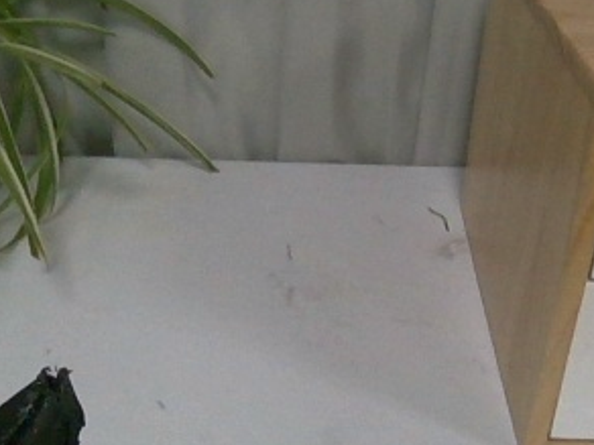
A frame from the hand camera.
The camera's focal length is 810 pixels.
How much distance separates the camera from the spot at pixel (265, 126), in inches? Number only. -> 27.7
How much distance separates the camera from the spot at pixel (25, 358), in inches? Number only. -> 19.6
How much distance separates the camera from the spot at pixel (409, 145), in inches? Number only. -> 27.9
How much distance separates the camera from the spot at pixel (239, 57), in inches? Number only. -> 26.1
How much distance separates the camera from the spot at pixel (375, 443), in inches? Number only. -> 17.4
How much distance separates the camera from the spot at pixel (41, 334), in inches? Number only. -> 20.4
